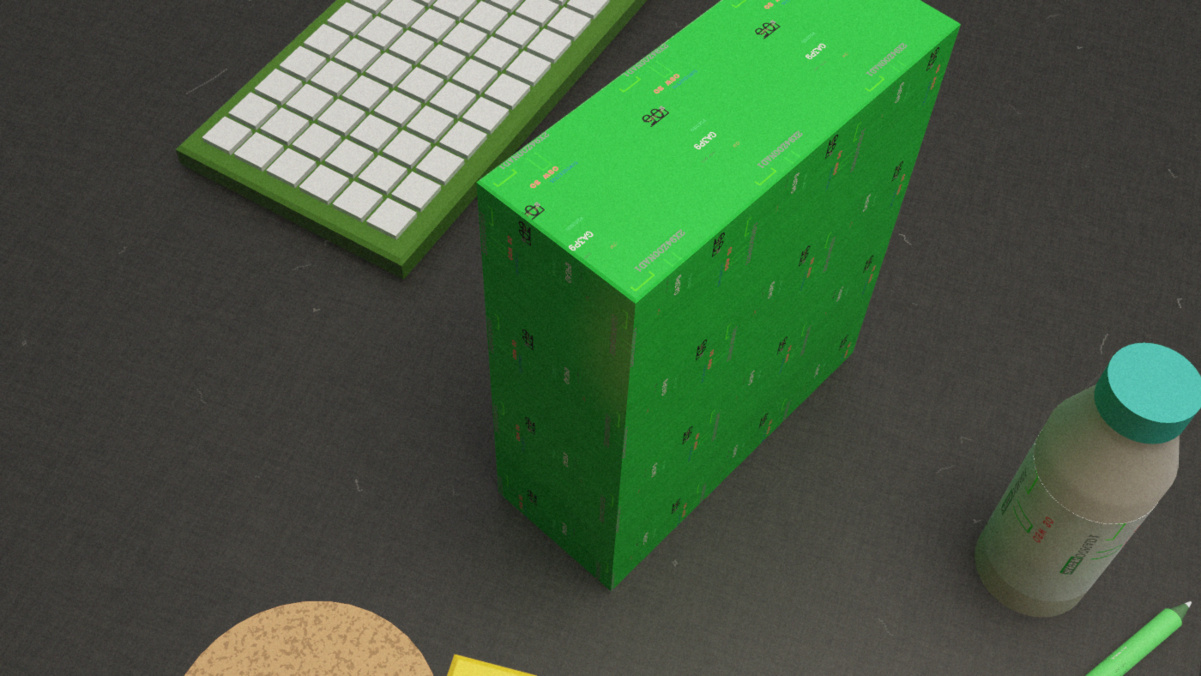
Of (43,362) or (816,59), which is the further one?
(43,362)

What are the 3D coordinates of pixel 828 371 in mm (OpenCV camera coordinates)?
(97, 14, 570)

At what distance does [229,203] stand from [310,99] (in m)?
0.065

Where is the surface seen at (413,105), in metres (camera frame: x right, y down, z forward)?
(-0.090, -0.112, 0.639)

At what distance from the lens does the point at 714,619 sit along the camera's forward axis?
51.2 centimetres

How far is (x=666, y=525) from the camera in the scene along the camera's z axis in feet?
1.709

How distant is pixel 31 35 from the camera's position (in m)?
0.683

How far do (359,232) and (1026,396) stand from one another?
0.989 ft

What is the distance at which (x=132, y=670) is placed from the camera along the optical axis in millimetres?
493

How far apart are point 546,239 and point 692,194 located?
0.045m

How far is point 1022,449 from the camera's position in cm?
55.9

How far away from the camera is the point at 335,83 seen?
0.646 meters

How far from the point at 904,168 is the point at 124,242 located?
0.352 m

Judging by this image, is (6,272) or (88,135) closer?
(6,272)

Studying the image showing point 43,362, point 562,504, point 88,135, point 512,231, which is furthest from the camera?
point 88,135

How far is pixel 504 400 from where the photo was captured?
0.473 metres

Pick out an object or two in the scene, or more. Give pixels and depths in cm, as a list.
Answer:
- box (695, 257): 37.5 cm

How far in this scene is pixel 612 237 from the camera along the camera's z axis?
1.225ft
